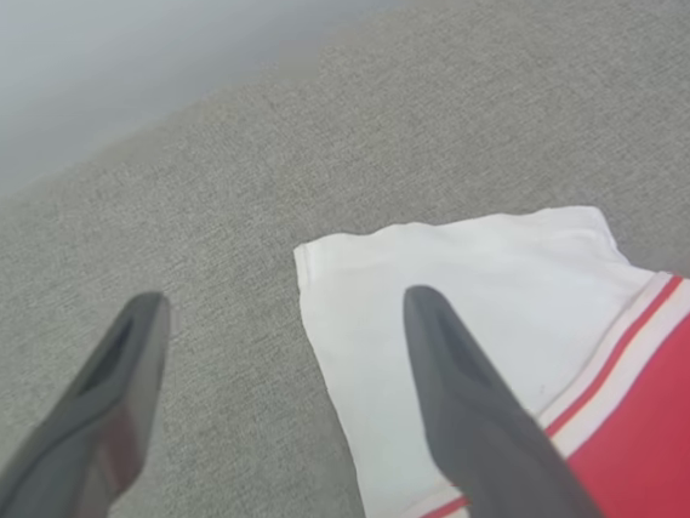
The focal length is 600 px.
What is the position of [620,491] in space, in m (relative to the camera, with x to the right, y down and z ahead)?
(0.104, 0.088, 0.226)

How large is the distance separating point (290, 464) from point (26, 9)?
0.32 m

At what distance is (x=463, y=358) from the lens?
8.7cm

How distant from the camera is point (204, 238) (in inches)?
11.63

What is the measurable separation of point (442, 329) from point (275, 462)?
170mm

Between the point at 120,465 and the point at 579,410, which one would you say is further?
the point at 579,410

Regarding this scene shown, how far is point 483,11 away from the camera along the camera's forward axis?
356mm

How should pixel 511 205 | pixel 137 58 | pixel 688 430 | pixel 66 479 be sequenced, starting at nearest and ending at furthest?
pixel 66 479, pixel 688 430, pixel 511 205, pixel 137 58

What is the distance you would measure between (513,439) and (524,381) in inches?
7.20

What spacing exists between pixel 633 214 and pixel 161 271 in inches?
8.85

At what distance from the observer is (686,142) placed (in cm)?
29.3

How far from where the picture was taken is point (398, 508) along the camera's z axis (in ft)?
0.75

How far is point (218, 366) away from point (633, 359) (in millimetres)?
175

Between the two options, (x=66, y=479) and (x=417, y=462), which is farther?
(x=417, y=462)

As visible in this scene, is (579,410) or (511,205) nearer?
(579,410)

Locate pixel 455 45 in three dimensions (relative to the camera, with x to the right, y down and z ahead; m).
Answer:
(0.063, -0.123, 0.344)

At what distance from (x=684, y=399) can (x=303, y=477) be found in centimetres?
15.5

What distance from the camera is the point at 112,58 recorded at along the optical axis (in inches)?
16.51

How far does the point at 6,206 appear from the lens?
1.077 ft

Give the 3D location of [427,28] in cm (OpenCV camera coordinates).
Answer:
(4.9, -13.8, 35.5)

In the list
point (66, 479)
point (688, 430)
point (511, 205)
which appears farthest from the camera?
point (511, 205)

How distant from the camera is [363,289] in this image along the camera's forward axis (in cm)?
27.1

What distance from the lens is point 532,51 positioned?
13.12 inches
